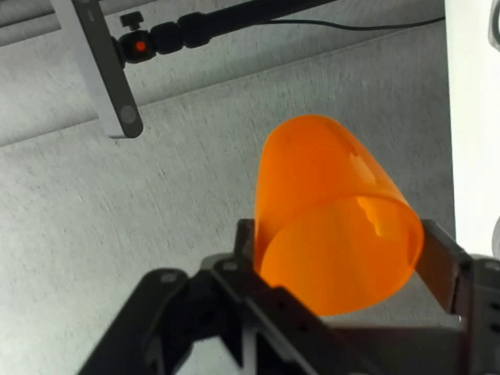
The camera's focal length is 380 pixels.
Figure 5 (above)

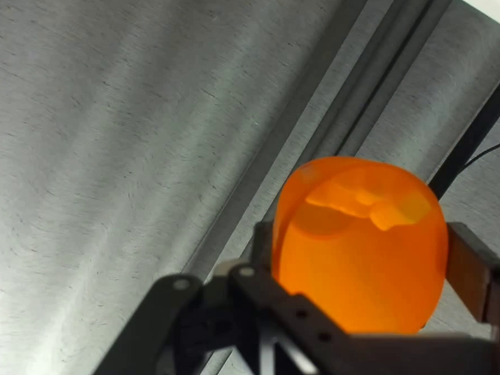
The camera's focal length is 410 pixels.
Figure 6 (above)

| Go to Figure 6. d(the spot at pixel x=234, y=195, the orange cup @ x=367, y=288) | 81.9 cm |
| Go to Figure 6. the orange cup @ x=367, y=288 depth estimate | 17.7 cm |
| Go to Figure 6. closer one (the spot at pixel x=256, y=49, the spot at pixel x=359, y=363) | the spot at pixel x=359, y=363 |
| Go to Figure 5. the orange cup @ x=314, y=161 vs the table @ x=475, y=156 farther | the table |
